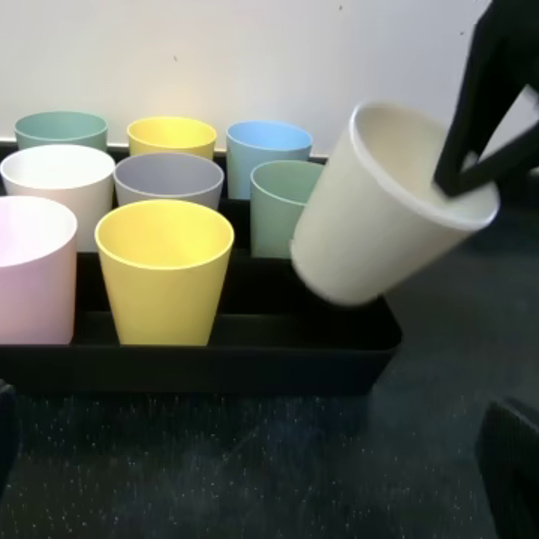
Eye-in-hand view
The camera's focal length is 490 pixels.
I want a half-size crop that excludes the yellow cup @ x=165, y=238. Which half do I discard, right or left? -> Left
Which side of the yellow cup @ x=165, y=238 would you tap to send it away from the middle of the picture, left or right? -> Right
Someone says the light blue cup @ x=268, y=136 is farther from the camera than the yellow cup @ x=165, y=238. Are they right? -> Yes
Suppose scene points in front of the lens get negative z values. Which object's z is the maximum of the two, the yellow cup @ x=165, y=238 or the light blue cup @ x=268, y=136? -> The yellow cup
